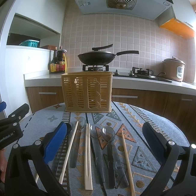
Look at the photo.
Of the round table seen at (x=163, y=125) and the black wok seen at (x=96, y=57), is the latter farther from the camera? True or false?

true

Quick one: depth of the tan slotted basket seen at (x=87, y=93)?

It's about 32.1 cm away.

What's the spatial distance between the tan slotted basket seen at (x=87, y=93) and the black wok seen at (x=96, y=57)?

Straight line: 40.4 cm.

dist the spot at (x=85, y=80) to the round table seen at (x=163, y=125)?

That's roughly 30.9 cm.

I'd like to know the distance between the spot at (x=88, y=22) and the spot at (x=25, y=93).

Estimated: 100.1 cm.

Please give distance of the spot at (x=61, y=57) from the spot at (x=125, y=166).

Approximately 102.6 cm.

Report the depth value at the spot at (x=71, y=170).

13.6 cm.

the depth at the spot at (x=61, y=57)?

About 87.2 cm.

